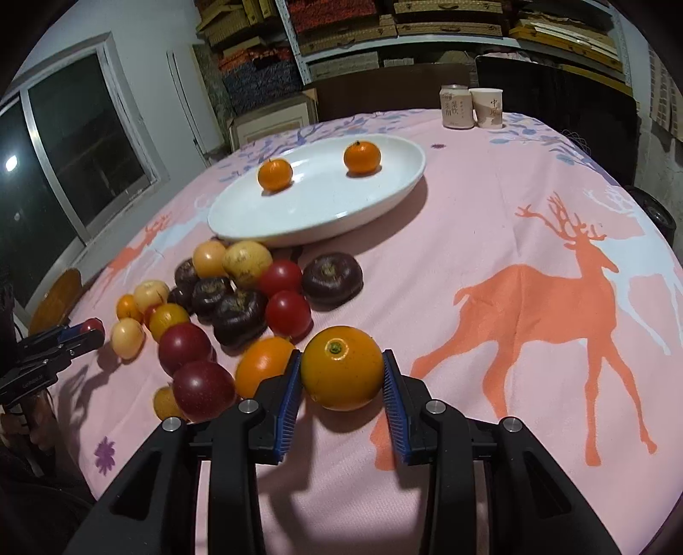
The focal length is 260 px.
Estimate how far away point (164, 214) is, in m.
0.433
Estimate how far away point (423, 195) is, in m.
0.253
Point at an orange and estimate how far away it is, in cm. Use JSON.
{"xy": [342, 374], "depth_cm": 10.0}
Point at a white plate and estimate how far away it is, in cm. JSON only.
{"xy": [384, 205], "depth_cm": 20.1}
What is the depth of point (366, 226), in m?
0.233
